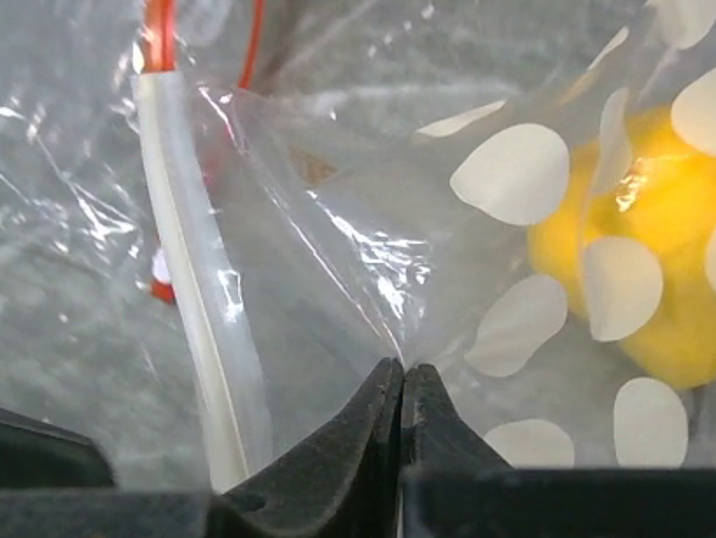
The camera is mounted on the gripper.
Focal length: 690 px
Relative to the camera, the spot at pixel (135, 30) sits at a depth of 34.8 centimeters.
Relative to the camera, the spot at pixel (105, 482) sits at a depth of 15.7 centimeters.
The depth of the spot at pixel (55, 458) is 15.4 centimeters.
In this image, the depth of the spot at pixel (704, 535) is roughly 3.5 centimeters.
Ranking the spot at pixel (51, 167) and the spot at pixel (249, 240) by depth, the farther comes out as the spot at pixel (51, 167).
